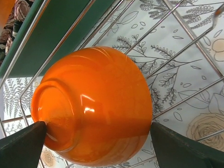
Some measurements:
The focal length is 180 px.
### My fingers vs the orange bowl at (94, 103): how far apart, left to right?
Just about 0.2 centimeters to the left.

